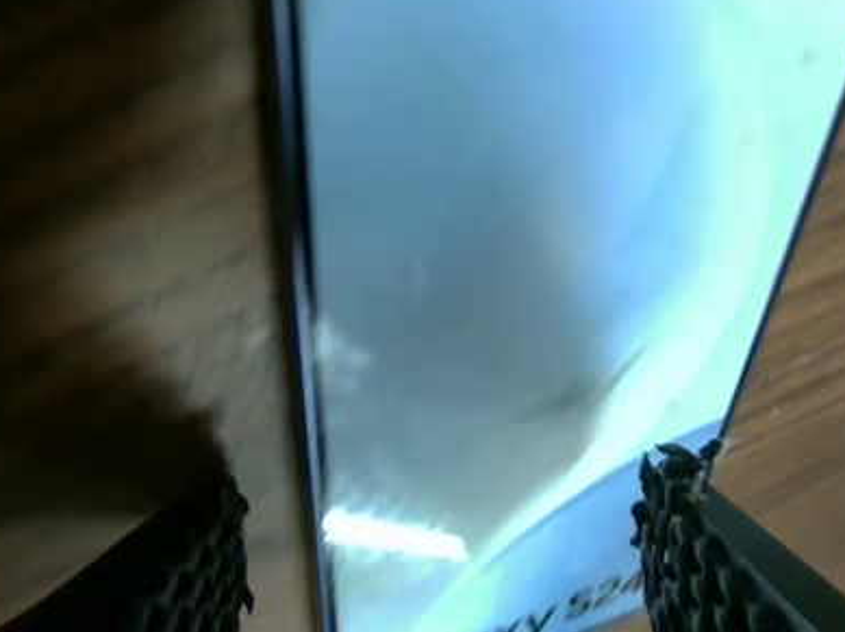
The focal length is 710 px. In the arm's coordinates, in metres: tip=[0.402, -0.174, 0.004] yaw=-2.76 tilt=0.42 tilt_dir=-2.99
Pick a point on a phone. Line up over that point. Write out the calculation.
Phone: pixel (568, 33)
Going straight down, the gripper lands at: (391, 461)
Error right in the picture: about 0.021 m
Error up in the picture: about 0.060 m
Picture right, in the arm's axes = (cos(yaw), sin(yaw)) = (cos(-2.76), sin(-2.76)) = (-0.928, -0.372)
Picture up, in the arm's axes = (-sin(yaw), cos(yaw)) = (0.372, -0.928)
Move = error right * picture right + error up * picture up = 0.021 * (-0.928, -0.372) + 0.060 * (0.372, -0.928) = (0.003, -0.063) m
Target = tip + move = (0.402, -0.174) + (0.003, -0.063) = (0.405, -0.237) m
Distance to move = sqrt(0.003^2 + (-0.063)^2) = 0.063 m
Lined up to begin with (within 0.02 m)? 0.063 >= 0.02, so no
